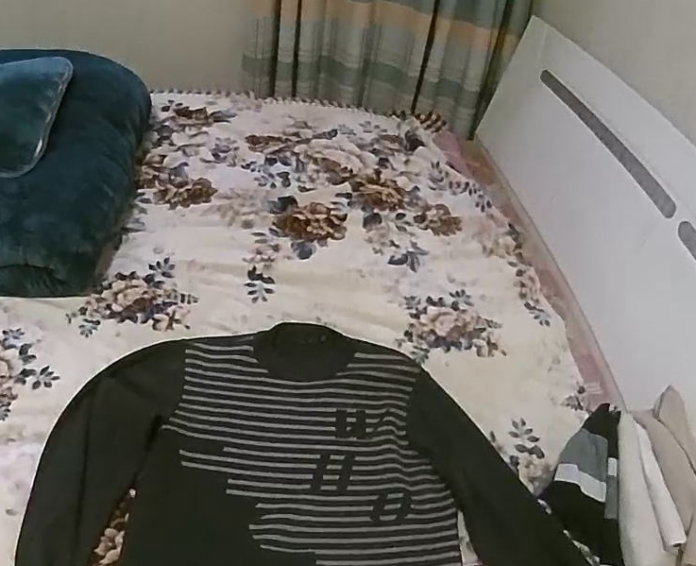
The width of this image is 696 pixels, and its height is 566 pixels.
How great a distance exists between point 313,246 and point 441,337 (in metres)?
0.332

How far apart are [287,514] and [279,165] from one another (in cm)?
92.0

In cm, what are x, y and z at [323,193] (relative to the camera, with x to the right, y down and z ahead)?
(-5.4, -21.5, 139.3)

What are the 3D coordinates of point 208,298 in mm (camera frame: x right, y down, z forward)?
(-261, 27, 1070)

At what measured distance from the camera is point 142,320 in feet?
3.272

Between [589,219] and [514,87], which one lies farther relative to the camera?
[514,87]

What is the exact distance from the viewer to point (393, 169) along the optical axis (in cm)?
154.4

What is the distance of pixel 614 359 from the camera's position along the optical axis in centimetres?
120.9

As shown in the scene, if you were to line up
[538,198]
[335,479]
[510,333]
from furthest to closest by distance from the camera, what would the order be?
[538,198] > [510,333] > [335,479]

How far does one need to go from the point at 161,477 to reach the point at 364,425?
0.337 metres

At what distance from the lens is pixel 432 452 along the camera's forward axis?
0.922 meters

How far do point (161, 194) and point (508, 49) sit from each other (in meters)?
1.296

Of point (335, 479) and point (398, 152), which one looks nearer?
point (335, 479)

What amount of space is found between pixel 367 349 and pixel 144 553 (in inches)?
20.94

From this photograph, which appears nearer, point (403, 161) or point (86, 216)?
point (86, 216)

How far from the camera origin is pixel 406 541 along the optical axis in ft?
2.611

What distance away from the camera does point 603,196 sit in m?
1.326

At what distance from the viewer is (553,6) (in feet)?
5.311

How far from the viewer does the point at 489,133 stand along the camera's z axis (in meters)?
1.869

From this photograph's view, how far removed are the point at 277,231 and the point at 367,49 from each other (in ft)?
3.098

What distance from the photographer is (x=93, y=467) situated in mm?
751

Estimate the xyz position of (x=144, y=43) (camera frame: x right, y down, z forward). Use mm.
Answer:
(-627, -829, 1764)

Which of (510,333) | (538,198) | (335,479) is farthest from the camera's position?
(538,198)
